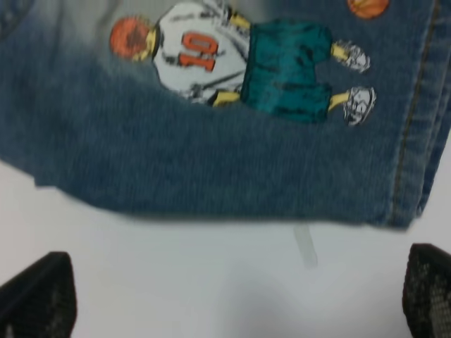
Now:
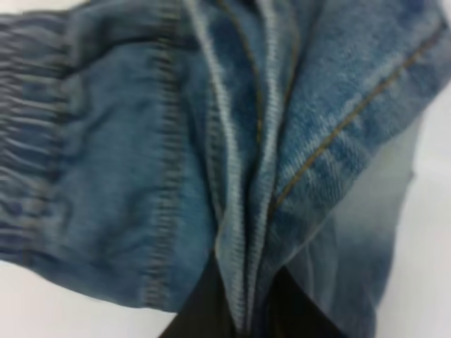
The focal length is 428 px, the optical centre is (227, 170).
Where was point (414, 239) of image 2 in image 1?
out of view
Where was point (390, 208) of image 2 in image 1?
out of view
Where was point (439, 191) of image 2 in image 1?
out of view
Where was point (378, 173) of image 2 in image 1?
out of view
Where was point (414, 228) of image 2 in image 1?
out of view
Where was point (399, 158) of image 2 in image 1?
out of view
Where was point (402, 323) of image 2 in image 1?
out of view
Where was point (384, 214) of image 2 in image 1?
out of view
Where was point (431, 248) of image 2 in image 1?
out of view
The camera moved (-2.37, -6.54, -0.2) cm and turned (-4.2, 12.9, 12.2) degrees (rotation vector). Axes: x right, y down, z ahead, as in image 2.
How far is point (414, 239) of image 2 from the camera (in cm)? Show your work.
Same point in image 1: out of view, so can't triangulate
Depth ≈ 33.6 cm
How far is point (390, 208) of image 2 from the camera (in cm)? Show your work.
Same point in image 1: out of view, so can't triangulate
Depth ≈ 32.5 cm
